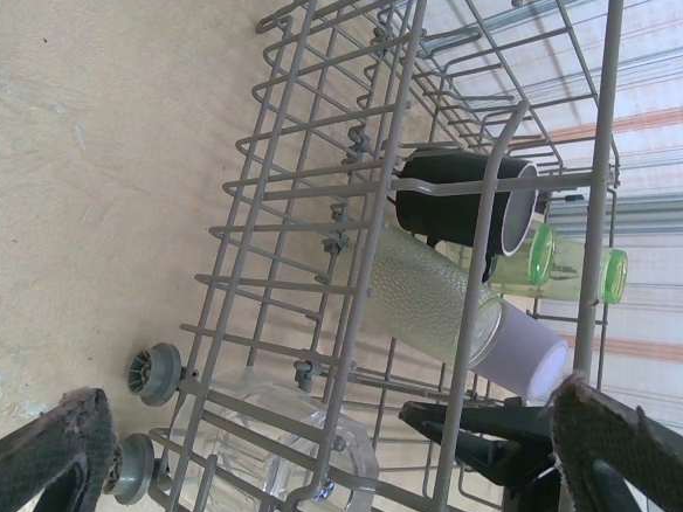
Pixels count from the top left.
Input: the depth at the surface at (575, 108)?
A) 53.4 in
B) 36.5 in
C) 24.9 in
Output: C)
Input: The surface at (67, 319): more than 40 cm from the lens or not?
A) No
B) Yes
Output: A)
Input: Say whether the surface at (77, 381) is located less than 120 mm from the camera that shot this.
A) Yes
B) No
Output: B)
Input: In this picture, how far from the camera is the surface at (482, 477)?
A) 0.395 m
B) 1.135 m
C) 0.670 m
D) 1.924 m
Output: C)
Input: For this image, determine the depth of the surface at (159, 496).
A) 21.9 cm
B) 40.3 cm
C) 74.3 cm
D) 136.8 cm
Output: A)
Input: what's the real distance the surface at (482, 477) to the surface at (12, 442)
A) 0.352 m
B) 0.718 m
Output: B)
